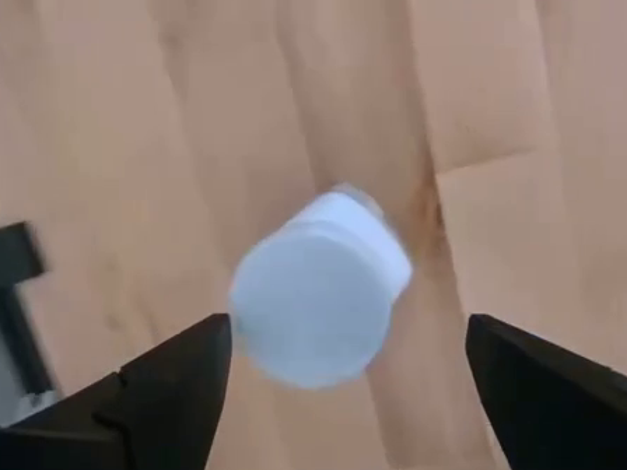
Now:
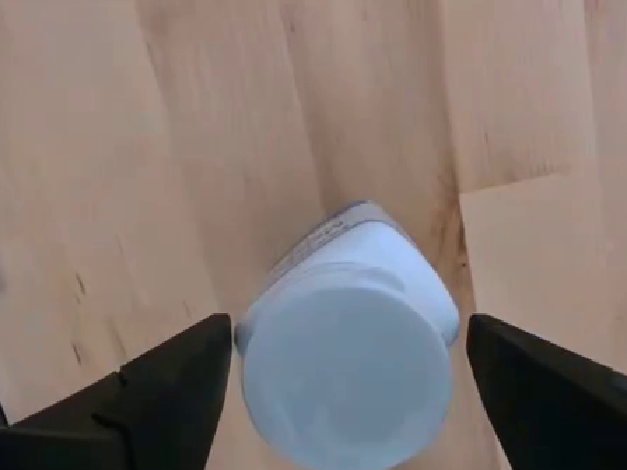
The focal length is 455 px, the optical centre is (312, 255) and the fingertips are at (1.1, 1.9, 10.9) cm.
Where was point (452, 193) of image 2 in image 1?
[429, 174]
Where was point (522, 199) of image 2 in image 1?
[492, 178]
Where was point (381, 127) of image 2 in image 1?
[363, 119]
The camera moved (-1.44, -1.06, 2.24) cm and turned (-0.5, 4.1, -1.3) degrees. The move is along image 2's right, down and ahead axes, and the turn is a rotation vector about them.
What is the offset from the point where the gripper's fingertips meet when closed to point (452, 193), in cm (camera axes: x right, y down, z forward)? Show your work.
Same point in image 1: (429, 174)
Lens distortion: small
Without the rotation = (429, 174) rotated by (0.5, -4.1, 1.3) degrees = (397, 173)
Shift in x = 397 - 452 = -55 px
Pixels from centre = 397 - 312 = 85 px
Depth = (focal length * move right - pixels from centre * move ahead) / shift = (455 * (-1.44) - 85 * 2.24) / (-55) = (-655.2 - 190.4) / (-55) = -845.6 / (-55) = 15.4 cm
Right of the camera = (x - centre x) * depth / focal length = (452 - 312) * 15.4 / 455 = 4.7 cm
Down from the camera = (y - centre y) * depth / focal length = (193 - 255) * 15.4 / 455 = -2.1 cm
Offset = (right, down, depth) - fingertips = (4.7, -2.1, 15.4) - (1.1, 1.9, 10.9) = (3.6, -4.0, 4.5) cm
Between the fingers? no
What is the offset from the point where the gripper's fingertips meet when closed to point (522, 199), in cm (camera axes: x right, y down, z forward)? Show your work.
Same point in image 1: (492, 178)
Lens distortion: small
Without the rotation = (492, 178) rotated by (0.5, -4.1, 1.3) degrees = (457, 180)
Shift in x = 457 - 522 = -65 px
Pixels from centre = 457 - 312 = 145 px
Depth = (focal length * move right - pixels from centre * move ahead) / shift = (455 * (-1.44) - 145 * 2.24) / (-65) = (-655.2 - 324.8) / (-65) = -980 / (-65) = 15.1 cm
Right of the camera = (x - centre x) * depth / focal length = (522 - 312) * 15.1 / 455 = 7.0 cm
Down from the camera = (y - centre y) * depth / focal length = (199 - 255) * 15.1 / 455 = -1.9 cm
Offset = (right, down, depth) - fingertips = (7.0, -1.9, 15.1) - (1.1, 1.9, 10.9) = (5.9, -3.8, 4.2) cm
Between the fingers? no
